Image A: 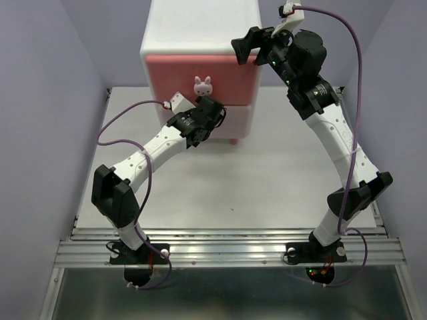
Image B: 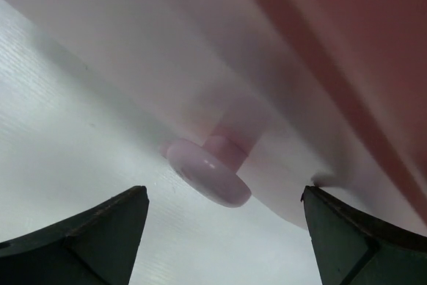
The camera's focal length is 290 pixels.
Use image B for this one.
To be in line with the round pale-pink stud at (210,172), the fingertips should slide 0.6 centimetres left.
